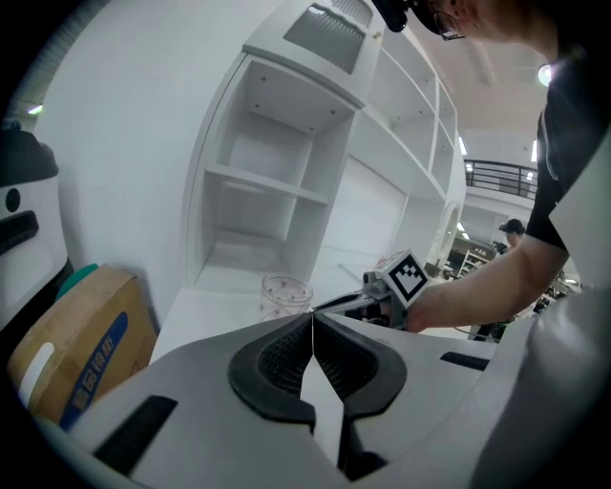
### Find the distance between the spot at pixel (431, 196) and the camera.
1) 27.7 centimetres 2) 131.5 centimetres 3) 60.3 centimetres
3) 60.3 centimetres

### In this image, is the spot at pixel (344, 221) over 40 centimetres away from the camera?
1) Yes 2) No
1) Yes

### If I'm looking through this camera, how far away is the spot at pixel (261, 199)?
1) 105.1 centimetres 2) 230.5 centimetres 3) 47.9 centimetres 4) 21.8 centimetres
3) 47.9 centimetres

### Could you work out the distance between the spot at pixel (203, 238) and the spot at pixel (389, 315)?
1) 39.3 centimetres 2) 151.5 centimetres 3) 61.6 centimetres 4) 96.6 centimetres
1) 39.3 centimetres

